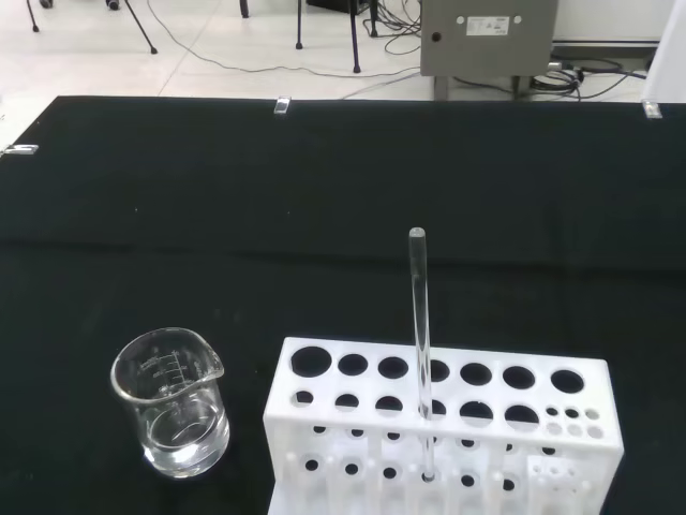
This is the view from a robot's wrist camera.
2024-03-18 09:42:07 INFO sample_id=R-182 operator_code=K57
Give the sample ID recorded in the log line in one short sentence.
The sample ID is R-182.
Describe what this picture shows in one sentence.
A clear beaker and a white test tube rack holding an upright transparent rod stand on a table covered in black cloth, with cables and a grey cabinet on the floor behind.
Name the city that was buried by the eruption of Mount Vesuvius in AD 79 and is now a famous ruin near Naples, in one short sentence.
The city was Pompeii.
What's the distance to point (x=567, y=77) from the camera position?
264.8 centimetres
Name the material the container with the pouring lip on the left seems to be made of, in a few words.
Clear glass, it seems.
Of point (x=93, y=476) and the rack @ (x=445, y=424), which sits deeper in the scene?
point (x=93, y=476)
Can you see whether the rod @ (x=420, y=349) or point (x=487, y=164) is farther from the camera?
point (x=487, y=164)
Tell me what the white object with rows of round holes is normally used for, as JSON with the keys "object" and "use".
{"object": "test tube rack", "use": "holding test tubes upright"}
i need the depth for point (x=285, y=167)
81.9 centimetres
